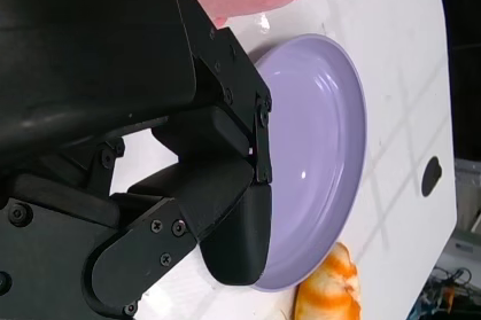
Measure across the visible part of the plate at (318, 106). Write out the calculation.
Actual size: about 20.3 cm
Edge pixels: (309, 274), (312, 35)
Size in pixels = sqrt((312 - 309)^2 + (274 - 35)^2) = 239 px
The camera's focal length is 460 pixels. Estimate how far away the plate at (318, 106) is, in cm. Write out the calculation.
Depth = focal length * actual size / size in pixels = 460 * 20.3 / 239 = 39.1 cm
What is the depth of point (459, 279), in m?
2.581
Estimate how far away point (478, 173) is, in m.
1.012
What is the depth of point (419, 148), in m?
0.600
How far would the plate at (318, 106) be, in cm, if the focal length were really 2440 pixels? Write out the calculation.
Depth = focal length * actual size / size in pixels = 2440 * 20.3 / 239 = 207.2 cm
